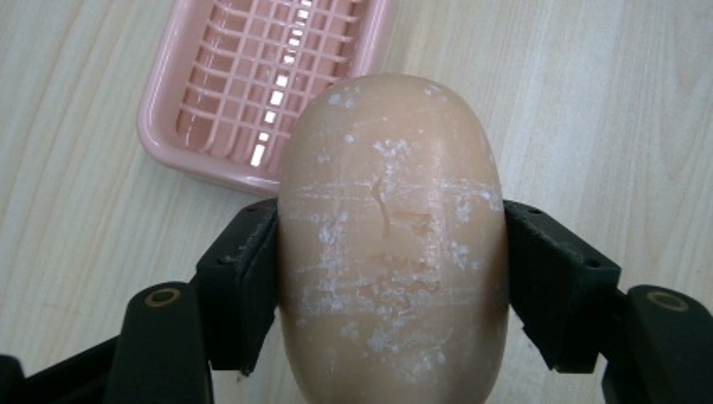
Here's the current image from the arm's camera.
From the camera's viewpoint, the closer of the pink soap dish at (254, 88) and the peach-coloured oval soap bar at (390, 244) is the peach-coloured oval soap bar.
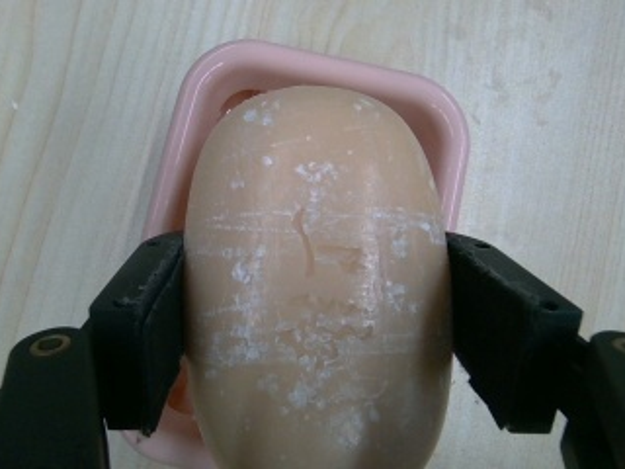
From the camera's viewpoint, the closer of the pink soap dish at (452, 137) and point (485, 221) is the pink soap dish at (452, 137).
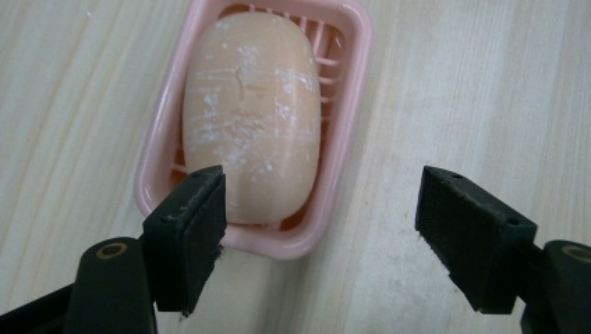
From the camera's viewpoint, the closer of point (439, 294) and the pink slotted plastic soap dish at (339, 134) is the pink slotted plastic soap dish at (339, 134).
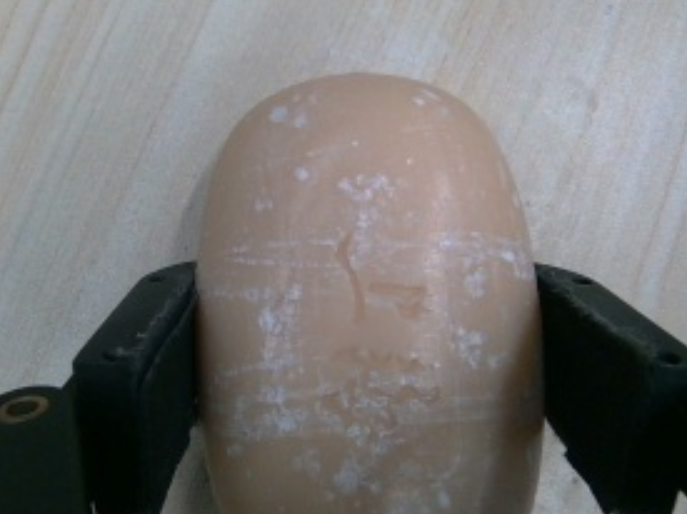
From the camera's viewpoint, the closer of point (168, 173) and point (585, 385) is point (585, 385).
